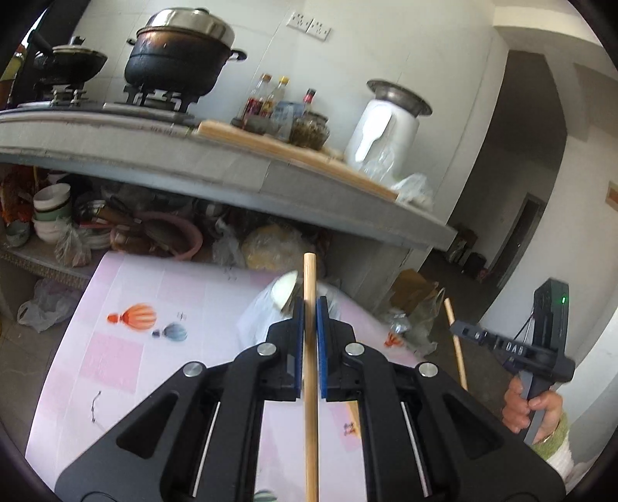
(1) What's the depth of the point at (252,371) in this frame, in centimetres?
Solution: Approx. 6.8 centimetres
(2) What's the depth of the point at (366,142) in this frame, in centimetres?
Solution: Approx. 73.3 centimetres
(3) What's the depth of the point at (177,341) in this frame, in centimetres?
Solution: Approx. 32.7 centimetres
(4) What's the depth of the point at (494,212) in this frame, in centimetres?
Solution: Approx. 352.5 centimetres
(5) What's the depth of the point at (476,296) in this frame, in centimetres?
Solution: Approx. 297.1 centimetres
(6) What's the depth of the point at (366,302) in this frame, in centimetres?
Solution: Approx. 74.2 centimetres
